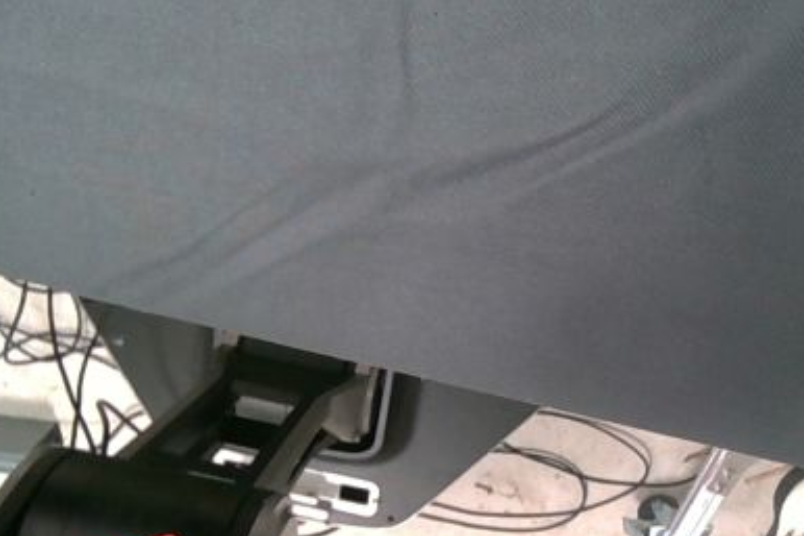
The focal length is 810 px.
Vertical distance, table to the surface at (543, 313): 0.0 centimetres.
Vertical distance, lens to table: 19.8 centimetres.
